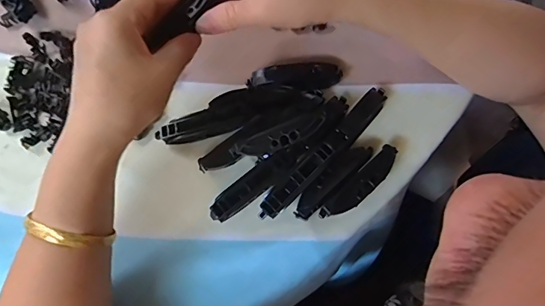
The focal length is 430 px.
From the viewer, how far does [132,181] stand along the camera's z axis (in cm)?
36.1

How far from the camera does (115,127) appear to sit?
26.5 centimetres

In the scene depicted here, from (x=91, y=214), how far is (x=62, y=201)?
0.019 metres

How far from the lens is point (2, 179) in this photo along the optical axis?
0.373 meters

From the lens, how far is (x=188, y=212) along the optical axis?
0.351m

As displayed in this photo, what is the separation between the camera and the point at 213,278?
1.097 ft

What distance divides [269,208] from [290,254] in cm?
4.1

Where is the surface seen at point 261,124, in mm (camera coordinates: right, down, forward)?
(-9, -24, 355)

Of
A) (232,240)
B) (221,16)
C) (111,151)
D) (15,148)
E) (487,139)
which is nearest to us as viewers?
(111,151)

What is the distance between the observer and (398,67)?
1.207ft

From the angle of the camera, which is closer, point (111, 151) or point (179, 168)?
point (111, 151)

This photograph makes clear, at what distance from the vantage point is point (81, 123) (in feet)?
0.846

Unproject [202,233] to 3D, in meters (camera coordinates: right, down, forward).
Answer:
(-0.055, 0.065, 0.345)

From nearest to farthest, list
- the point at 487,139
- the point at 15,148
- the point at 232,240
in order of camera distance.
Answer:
1. the point at 232,240
2. the point at 15,148
3. the point at 487,139

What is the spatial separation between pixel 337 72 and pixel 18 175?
28.6 centimetres

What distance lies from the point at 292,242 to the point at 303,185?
0.152ft

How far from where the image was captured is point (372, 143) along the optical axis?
13.97 inches

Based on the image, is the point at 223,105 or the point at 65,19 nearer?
the point at 223,105

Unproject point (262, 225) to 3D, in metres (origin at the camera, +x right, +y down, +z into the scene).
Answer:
(-0.008, 0.059, 0.343)

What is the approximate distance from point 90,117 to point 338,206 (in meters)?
0.185

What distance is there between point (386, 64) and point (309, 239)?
166 millimetres

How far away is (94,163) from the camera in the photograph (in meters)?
0.263

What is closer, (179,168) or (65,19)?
(179,168)
